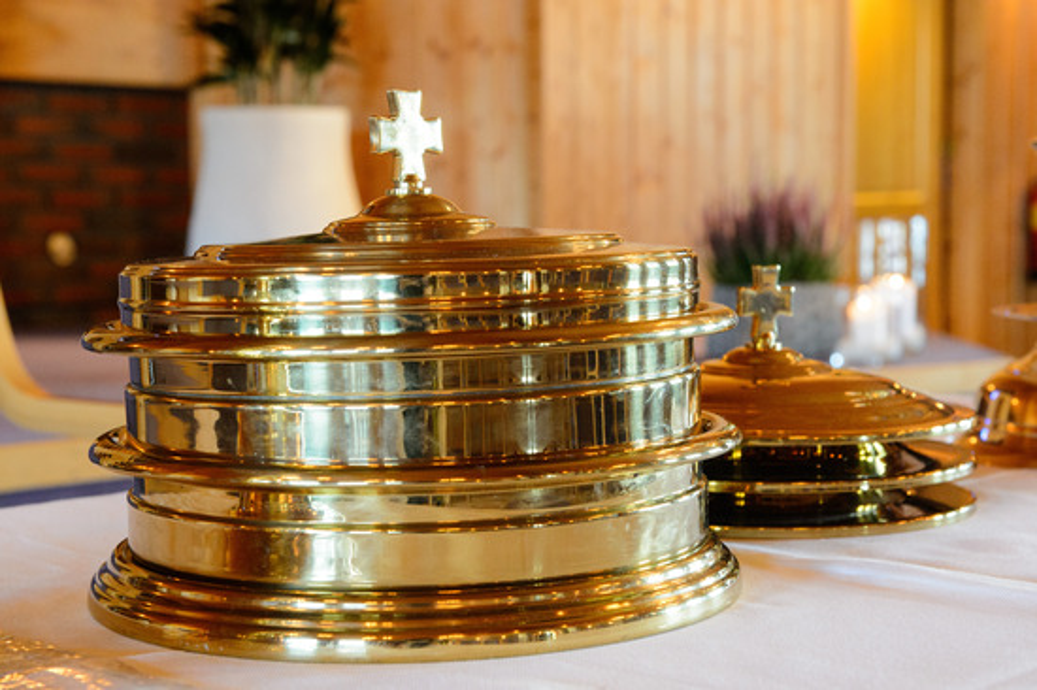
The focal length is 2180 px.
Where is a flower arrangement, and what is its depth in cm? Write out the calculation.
Position in the image: (770, 238)
Edge pixels: (707, 236), (824, 238)
Apparent size = sqrt((824 - 707)^2 + (238 - 236)^2) = 117 px
Physical size: about 17.6 cm
Distance from the camera = focal length * physical size / apparent size = 2180 * 17.6 / 117 = 327.9 cm
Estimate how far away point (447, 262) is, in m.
1.046
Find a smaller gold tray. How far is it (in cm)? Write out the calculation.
Position in the image: (824, 442)
Edge pixels: (702, 377), (968, 513)
Apparent size = sqrt((968 - 702)^2 + (513 - 377)^2) = 299 px
Physical size: about 18.0 cm
Distance from the camera = focal length * physical size / apparent size = 2180 * 18.0 / 299 = 131.2 cm
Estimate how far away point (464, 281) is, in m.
1.046
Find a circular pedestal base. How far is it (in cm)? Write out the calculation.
Position in the image: (408, 609)
Edge pixels: (97, 615), (736, 592)
Apparent size = sqrt((736 - 97)^2 + (615 - 592)^2) = 639 px
Physical size: about 30.9 cm
Distance from the camera = focal length * physical size / apparent size = 2180 * 30.9 / 639 = 105.4 cm
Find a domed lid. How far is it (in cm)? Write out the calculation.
Position in the image: (413, 278)
Edge pixels: (119, 283), (696, 272)
Apparent size = sqrt((696 - 119)^2 + (283 - 272)^2) = 577 px
Physical size: about 28.0 cm
Distance from the camera = focal length * physical size / apparent size = 2180 * 28.0 / 577 = 105.8 cm
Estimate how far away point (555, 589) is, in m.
1.063
